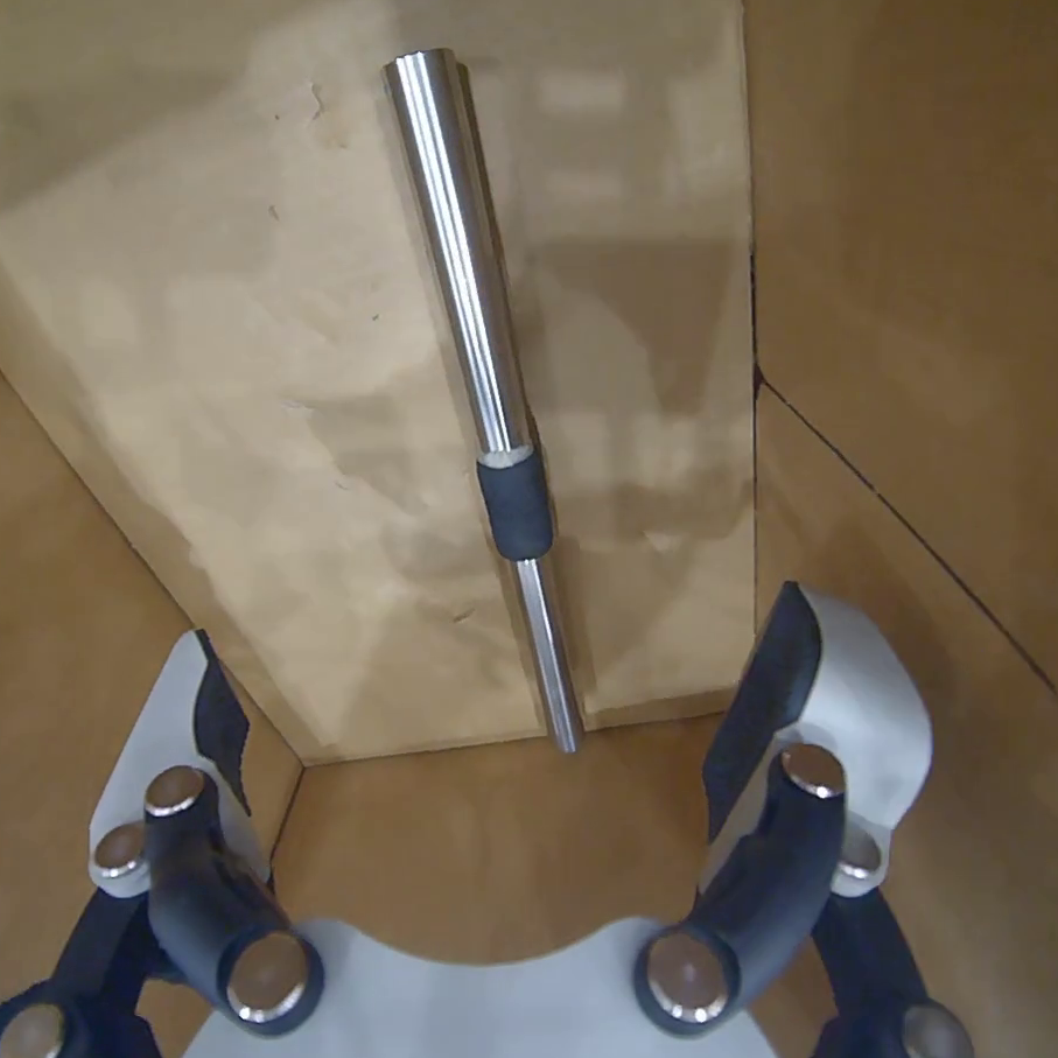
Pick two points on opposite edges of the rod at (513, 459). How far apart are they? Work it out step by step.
Real size ≈ 22.9 cm
Endpoints: (420, 51), (579, 745)
Size in the image = √((579 - 420)² + (745 - 51)²) = 712 px
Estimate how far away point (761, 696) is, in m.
0.094
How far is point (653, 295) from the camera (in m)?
0.148
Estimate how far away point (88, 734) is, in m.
0.179
